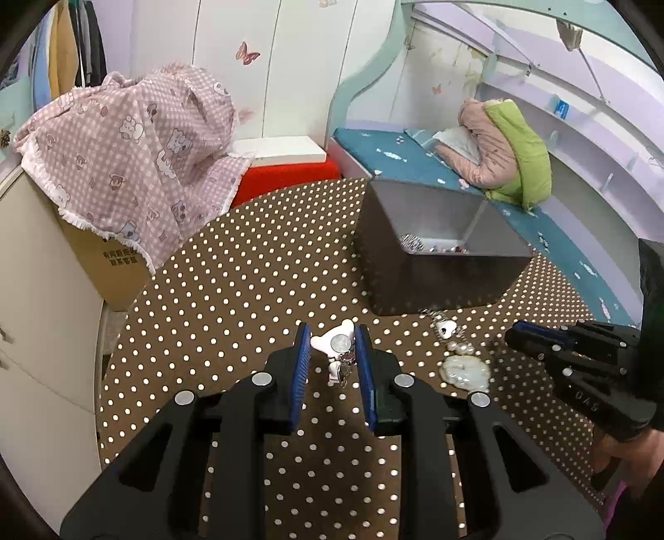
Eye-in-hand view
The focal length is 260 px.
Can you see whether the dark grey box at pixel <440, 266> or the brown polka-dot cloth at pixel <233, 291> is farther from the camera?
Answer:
brown polka-dot cloth
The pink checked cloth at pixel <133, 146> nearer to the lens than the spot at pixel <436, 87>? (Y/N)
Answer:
Y
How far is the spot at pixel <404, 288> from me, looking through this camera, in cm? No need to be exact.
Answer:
17
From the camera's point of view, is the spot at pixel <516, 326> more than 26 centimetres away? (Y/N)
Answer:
N
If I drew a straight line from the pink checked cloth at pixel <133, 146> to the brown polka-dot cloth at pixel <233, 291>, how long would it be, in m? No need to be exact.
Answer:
0.56
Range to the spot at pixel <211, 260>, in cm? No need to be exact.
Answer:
20
